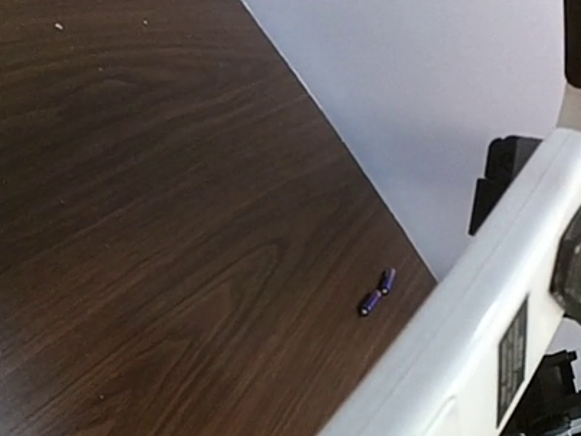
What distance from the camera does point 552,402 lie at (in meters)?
0.432

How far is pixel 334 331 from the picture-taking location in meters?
0.427

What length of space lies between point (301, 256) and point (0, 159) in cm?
27.3

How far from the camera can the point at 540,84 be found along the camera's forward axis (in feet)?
1.804

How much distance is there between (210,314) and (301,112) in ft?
1.081

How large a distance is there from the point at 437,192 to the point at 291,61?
28.2 cm

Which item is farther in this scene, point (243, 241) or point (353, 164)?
point (353, 164)

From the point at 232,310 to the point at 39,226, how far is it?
0.151 m

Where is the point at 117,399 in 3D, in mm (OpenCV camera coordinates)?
(-100, 100, 250)

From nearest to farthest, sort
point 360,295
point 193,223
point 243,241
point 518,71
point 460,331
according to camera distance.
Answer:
point 460,331 < point 193,223 < point 243,241 < point 360,295 < point 518,71

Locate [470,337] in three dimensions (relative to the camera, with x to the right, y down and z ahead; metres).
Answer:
(0.032, 0.021, 0.079)

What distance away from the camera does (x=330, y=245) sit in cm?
49.2

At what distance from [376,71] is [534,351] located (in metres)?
0.583

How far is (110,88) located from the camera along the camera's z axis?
36.8cm

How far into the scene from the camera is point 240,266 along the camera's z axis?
38.0cm

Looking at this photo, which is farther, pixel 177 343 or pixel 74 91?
pixel 74 91

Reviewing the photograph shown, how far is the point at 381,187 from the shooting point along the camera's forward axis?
682mm

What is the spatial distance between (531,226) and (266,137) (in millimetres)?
422

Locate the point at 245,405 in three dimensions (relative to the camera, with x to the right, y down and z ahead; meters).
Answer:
(-0.033, 0.127, 0.314)

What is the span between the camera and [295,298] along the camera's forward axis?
0.410 m

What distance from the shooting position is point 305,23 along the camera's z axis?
661mm

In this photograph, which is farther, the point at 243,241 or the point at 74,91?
the point at 243,241

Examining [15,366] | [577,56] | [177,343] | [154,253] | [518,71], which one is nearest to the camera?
[577,56]
